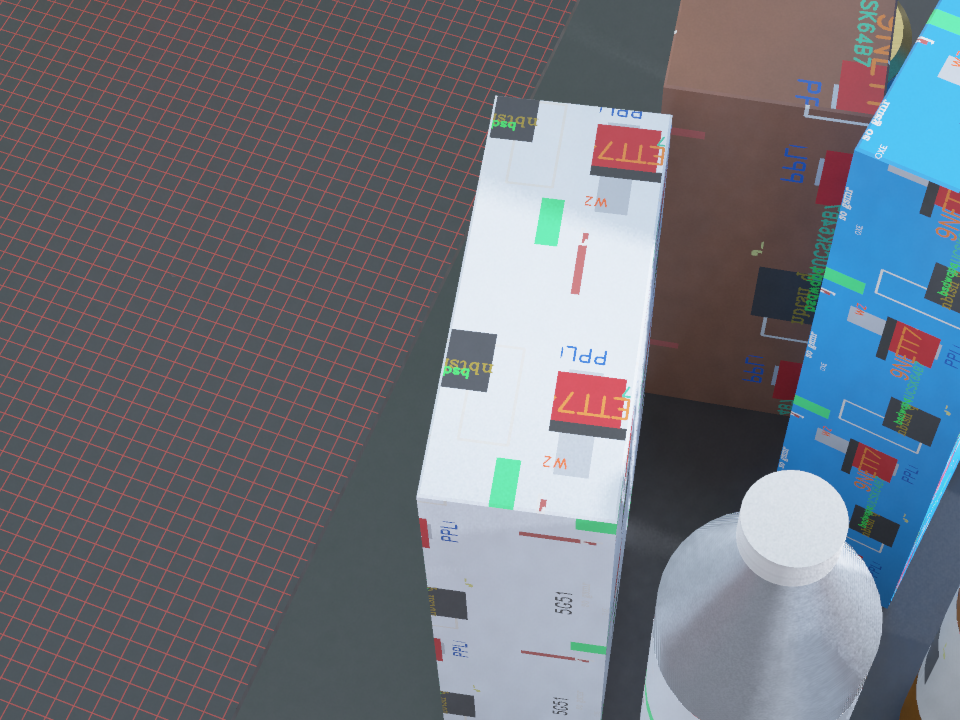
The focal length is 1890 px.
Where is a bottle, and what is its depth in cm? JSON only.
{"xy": [765, 612], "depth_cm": 54.3}
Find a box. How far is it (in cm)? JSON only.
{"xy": [757, 187], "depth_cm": 65.5}
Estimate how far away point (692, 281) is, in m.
0.71
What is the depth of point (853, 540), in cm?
71.0
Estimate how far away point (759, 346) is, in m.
0.74
